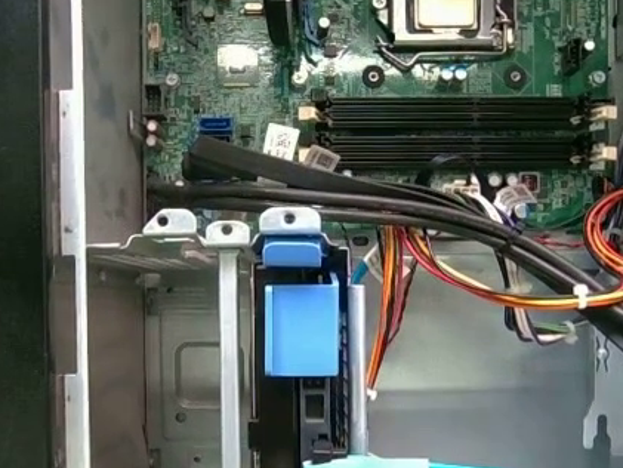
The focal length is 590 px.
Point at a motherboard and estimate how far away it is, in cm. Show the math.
Position in the image: (394, 61)
Edges: (145, 90), (608, 90)
Span in the image = 608 - 145 = 463 px
Actual span ≈ 24.4 cm
Depth = focal length * actual span / span in the image = 590 * 24.4 / 463 = 31.1 cm
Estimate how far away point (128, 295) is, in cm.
28.8
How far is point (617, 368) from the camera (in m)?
0.267
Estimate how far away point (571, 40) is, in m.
0.299
